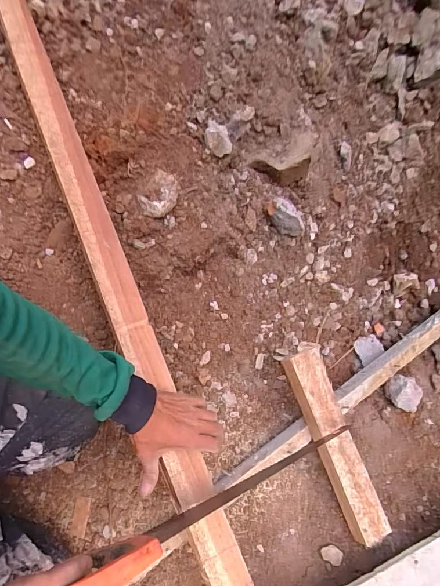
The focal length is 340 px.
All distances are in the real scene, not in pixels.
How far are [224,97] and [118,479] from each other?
0.746 meters

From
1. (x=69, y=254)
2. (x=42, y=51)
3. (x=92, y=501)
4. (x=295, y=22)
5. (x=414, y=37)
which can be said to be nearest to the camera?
(x=92, y=501)

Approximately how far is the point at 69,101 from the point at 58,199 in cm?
18.2

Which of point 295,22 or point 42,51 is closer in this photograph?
point 42,51

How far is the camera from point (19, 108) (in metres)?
0.692

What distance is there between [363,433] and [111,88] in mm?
845

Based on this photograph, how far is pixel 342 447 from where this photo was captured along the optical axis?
1.925 ft

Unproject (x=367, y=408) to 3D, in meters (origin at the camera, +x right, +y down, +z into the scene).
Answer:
(0.310, 0.258, 0.732)

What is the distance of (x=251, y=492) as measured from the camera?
0.586 m

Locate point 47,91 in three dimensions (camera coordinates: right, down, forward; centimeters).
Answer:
(-30.6, -33.2, 67.4)

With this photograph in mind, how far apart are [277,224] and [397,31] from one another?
1.788 feet

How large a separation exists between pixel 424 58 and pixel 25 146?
91.4 centimetres

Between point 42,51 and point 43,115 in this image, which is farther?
point 42,51

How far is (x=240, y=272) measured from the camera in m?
0.815

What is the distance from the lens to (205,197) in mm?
748

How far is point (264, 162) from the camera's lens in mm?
816

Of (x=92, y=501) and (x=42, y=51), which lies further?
(x=42, y=51)

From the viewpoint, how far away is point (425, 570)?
508 millimetres

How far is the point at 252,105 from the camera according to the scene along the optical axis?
78.5cm

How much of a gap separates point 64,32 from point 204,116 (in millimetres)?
320

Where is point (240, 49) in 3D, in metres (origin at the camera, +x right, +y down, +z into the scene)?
(0.026, -0.424, 0.780)

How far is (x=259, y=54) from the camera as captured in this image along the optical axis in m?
0.793

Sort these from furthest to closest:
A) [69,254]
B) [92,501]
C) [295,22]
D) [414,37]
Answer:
[414,37] → [295,22] → [69,254] → [92,501]
